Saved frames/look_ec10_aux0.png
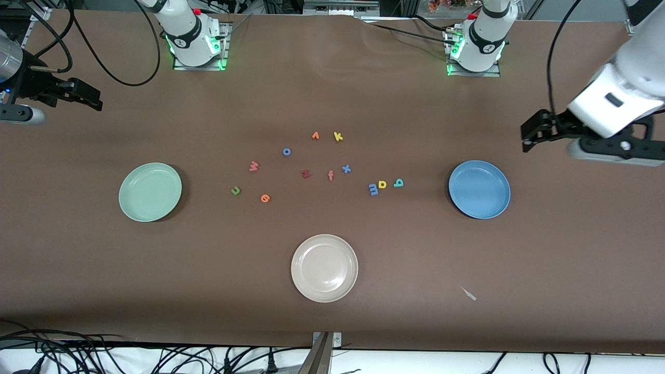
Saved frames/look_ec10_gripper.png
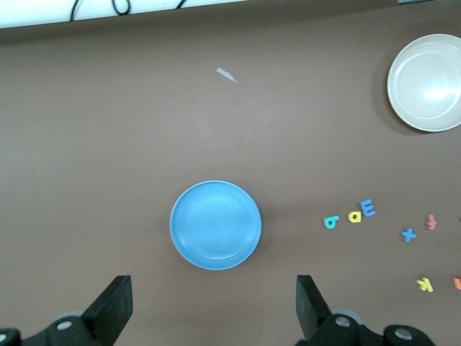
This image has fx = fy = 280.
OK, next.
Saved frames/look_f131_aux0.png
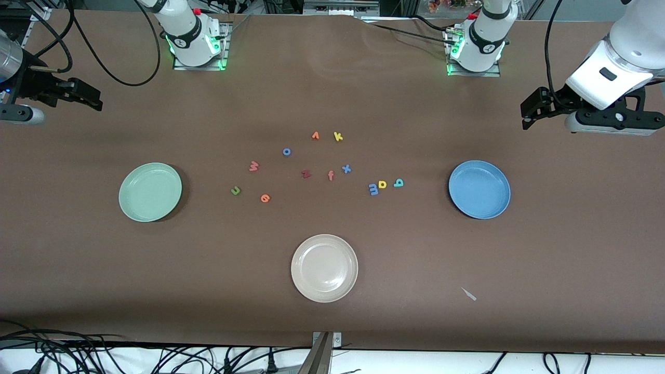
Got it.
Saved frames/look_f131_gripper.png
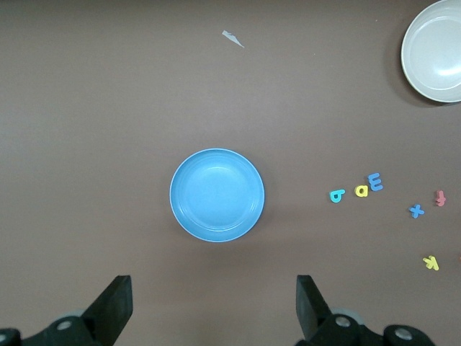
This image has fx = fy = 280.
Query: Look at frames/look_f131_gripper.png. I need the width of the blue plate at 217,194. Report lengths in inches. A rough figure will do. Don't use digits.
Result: eight inches
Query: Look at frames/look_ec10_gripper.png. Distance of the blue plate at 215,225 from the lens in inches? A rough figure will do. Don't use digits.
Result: twenty-four inches
